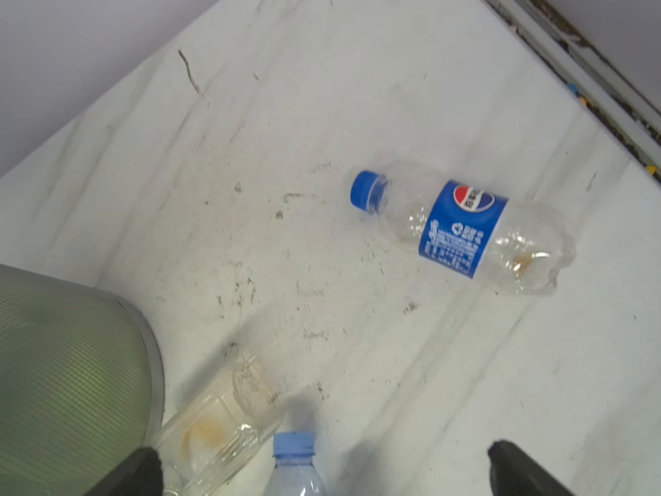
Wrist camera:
If you covered the half of the photo that doesn't show the blue-capped bottle @ 503,242, which half would stay visible, left or right?
1) right
2) left
Answer: 1
If you cropped rows off the bottom of the photo one at a time, which of the blue-capped bottle @ 503,242 or the blue cap @ 291,443 would disappear first?
1) the blue-capped bottle
2) the blue cap
Answer: 2
If the blue-capped bottle @ 503,242 slid steadily leftward across the picture while the blue cap @ 291,443 stayed put, would their side-to-side gap shrink at first?
1) no
2) yes
Answer: 2
